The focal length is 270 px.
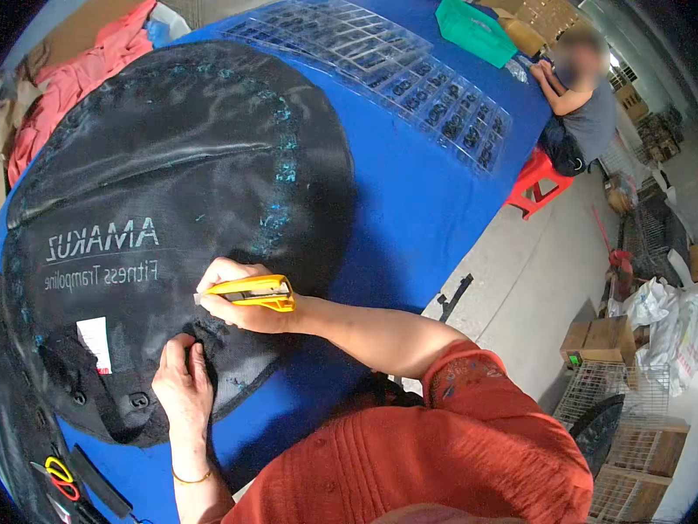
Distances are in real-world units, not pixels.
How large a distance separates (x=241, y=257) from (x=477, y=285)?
4.126 ft

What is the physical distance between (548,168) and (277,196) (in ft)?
4.724

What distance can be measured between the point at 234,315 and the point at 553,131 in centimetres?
148.6

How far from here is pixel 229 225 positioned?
1.223 ft

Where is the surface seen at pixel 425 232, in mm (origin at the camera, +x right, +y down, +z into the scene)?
(138, -53, 464)

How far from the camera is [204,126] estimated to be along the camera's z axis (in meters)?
0.407

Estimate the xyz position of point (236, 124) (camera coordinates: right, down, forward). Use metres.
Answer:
(-0.209, -0.258, 0.420)

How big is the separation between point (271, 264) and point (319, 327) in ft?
0.417

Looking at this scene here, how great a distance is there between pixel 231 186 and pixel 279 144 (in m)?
0.116

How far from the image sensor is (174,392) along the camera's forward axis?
0.243 meters

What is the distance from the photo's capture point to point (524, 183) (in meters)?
1.325

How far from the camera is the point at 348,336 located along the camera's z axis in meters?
0.329

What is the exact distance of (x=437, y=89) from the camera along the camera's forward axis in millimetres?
567

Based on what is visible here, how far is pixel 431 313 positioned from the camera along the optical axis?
3.952 feet

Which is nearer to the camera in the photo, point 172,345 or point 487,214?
point 172,345

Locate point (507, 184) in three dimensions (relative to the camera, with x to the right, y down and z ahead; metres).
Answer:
(0.389, -0.194, 0.553)

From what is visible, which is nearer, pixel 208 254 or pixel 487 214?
pixel 208 254

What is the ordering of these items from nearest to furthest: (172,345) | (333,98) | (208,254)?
(172,345)
(208,254)
(333,98)

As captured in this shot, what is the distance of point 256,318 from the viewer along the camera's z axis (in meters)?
0.291

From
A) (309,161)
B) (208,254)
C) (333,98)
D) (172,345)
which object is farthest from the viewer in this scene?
(333,98)

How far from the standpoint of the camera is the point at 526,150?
615 millimetres

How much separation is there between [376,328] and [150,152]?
0.508 metres

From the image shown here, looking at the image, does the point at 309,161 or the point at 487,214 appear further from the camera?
the point at 487,214
